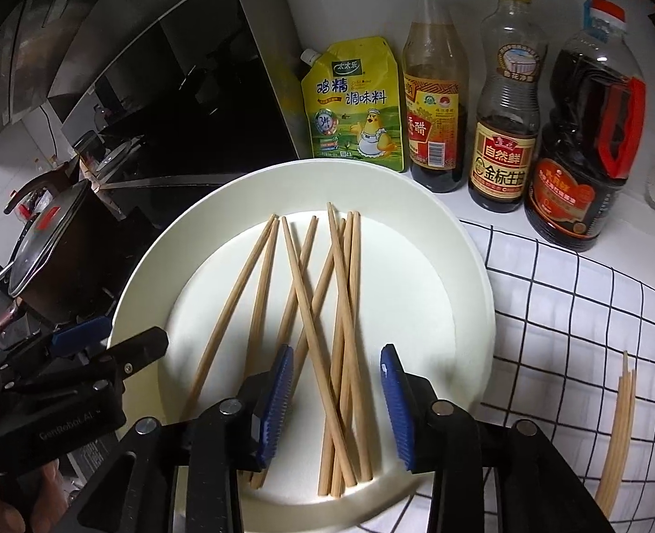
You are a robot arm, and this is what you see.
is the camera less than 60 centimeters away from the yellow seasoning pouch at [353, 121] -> yes
